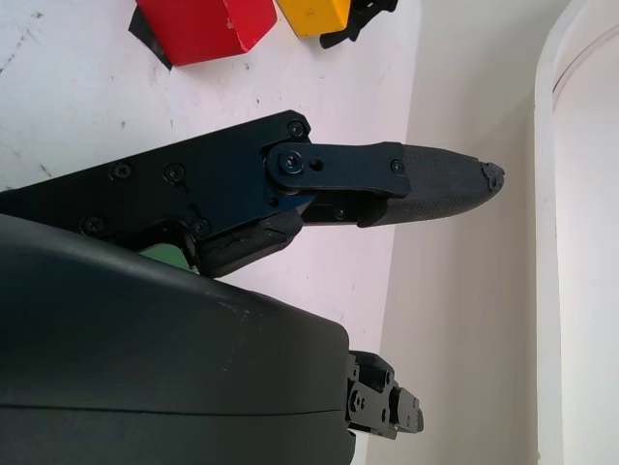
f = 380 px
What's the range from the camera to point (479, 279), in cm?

That's 61.3 cm.

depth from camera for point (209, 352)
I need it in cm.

It's roughly 6.7 cm from the lens.

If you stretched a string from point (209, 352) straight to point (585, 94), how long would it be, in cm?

I get 81.5 cm.

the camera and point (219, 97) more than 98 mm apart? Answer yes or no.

Yes.

